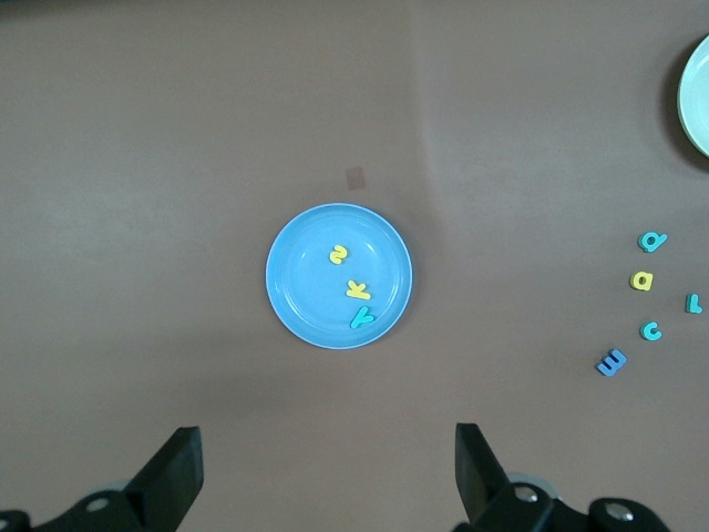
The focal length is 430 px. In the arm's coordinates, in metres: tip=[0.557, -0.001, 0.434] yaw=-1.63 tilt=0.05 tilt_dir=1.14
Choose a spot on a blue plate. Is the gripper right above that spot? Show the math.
Blue plate: pixel (311, 276)
Spot straight below the gripper: (364, 293)
Gap right in the picture ≈ -0.073 m
Gap up in the picture ≈ 0.025 m
Picture right, in the arm's axes = (cos(yaw), sin(yaw)) = (cos(-1.63), sin(-1.63)) = (-0.059, -0.998)
Picture up, in the arm's axes = (-sin(yaw), cos(yaw)) = (0.998, -0.059)
Move = gap right × picture right + gap up × picture up = -0.073 × (-0.059, -0.998) + 0.025 × (0.998, -0.059) = (0.029, 0.071) m
Target = tip + move = (0.557, -0.001) + (0.029, 0.071) = (0.586, 0.070) m
Length of the move = √(0.029² + 0.071²) = 0.077 m
Lined up (within 0.02 m)? 0.077 ≥ 0.02, so no
